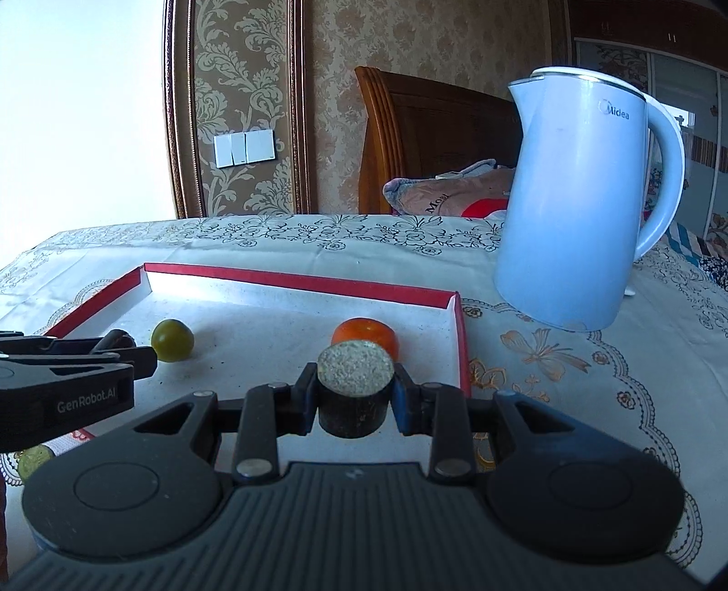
What's the camera depth reading for the spot at pixel (92, 259) (metres)? 0.415
Is the spot at pixel (534, 36) farther from the camera than the spot at pixel (565, 81), or is it the other way around? spot at pixel (534, 36)
Tell me which of the spot at pixel (405, 178) and the spot at pixel (199, 140) sits nearer to the lens. spot at pixel (199, 140)
Tell me which of the spot at pixel (373, 47) and the spot at pixel (183, 64) sits nearer to the lens. spot at pixel (183, 64)
